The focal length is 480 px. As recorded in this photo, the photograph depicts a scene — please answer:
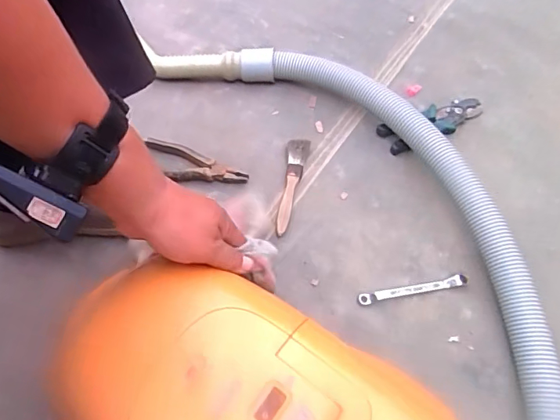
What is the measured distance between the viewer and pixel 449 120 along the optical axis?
718 millimetres

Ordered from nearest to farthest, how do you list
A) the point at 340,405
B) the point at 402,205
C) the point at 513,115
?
the point at 340,405 < the point at 402,205 < the point at 513,115

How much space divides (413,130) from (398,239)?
15.8cm

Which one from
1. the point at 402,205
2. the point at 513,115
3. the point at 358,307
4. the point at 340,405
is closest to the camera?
the point at 340,405

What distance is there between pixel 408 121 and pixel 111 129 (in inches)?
17.70

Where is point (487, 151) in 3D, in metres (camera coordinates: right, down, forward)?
(0.299, -0.084, 0.699)

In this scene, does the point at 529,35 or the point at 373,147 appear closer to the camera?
the point at 373,147

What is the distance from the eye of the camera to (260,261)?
460mm

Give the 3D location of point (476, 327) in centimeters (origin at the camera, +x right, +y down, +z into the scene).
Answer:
(23.3, 14.0, 57.4)

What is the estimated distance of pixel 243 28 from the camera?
32.57 inches

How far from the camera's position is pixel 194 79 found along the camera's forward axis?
2.506 feet

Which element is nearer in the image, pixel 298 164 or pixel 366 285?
pixel 366 285

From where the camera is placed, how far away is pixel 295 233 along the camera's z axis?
24.77 inches

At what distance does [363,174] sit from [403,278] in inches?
6.35

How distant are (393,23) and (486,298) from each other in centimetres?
49.2

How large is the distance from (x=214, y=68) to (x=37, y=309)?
43.1cm

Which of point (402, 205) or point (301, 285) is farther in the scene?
point (402, 205)

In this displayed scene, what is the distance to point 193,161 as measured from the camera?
0.675m

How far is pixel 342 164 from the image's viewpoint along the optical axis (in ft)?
2.258

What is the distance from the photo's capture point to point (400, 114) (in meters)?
0.675

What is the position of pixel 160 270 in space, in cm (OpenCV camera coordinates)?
(-11.0, 5.6, 43.5)

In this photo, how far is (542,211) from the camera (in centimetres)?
65.8

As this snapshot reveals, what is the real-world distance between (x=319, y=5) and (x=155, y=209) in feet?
2.044
